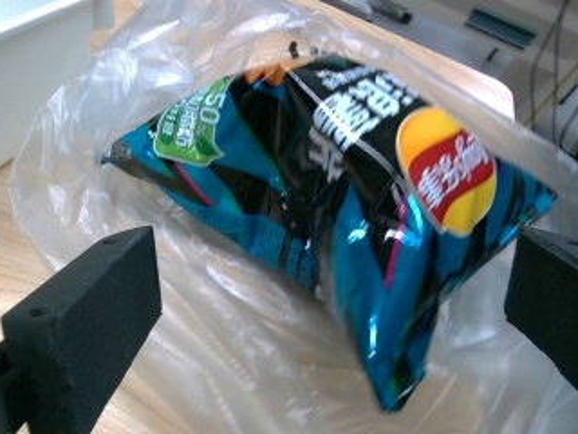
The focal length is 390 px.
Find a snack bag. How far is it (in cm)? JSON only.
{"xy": [309, 158], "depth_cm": 17.4}
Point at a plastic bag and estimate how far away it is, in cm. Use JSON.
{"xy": [248, 362], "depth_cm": 19.0}
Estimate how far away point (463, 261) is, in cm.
15.9
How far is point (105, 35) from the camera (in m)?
0.272
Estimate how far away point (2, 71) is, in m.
0.188
